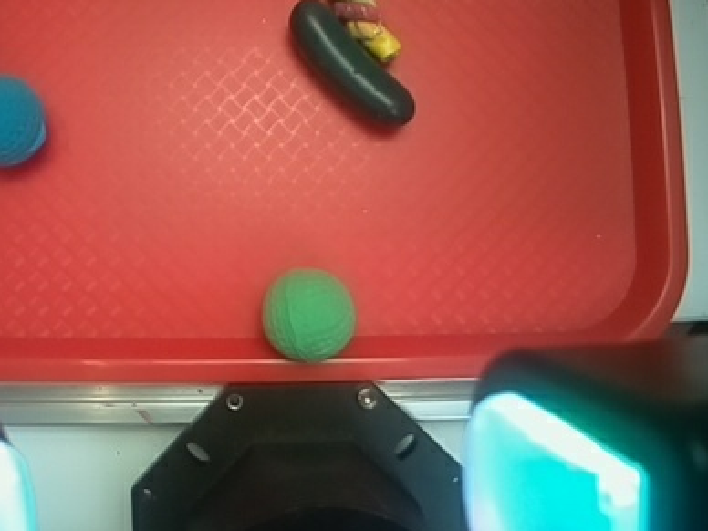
> please estimate depth for the tray at (177, 201)
In mm, please. A rough figure will do.
269 millimeters
> If I'm looking through this camera, how far away is pixel (396, 367), in mm? A rough figure will do.
276 millimeters
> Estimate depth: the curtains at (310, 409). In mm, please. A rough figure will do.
I can't spot any curtains.
> Find a pale green ball and give the pixel.
(307, 314)
